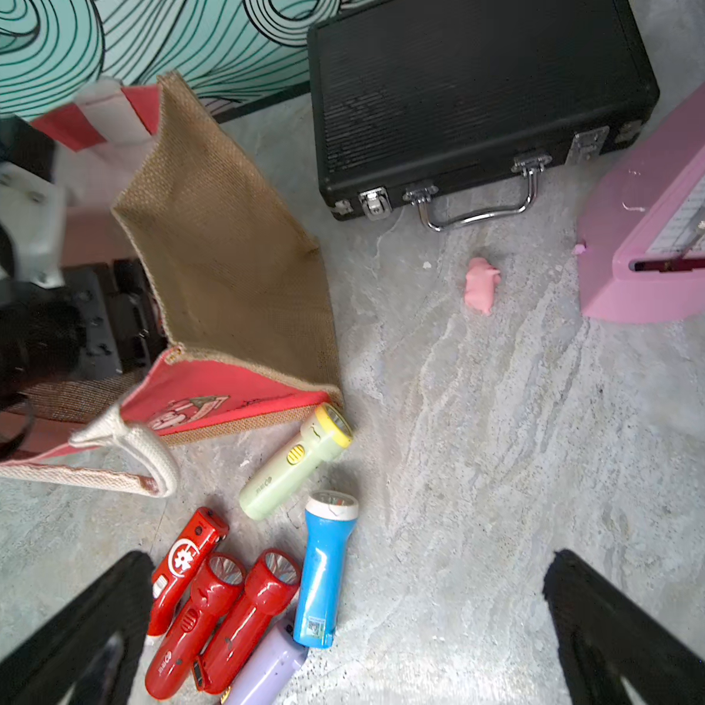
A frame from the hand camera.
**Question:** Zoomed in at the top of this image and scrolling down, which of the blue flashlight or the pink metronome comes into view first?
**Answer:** The pink metronome

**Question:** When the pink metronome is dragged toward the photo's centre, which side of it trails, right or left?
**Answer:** Right

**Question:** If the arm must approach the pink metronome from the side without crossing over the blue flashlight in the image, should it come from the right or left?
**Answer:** Right

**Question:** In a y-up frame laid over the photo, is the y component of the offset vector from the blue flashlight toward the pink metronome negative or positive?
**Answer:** Positive

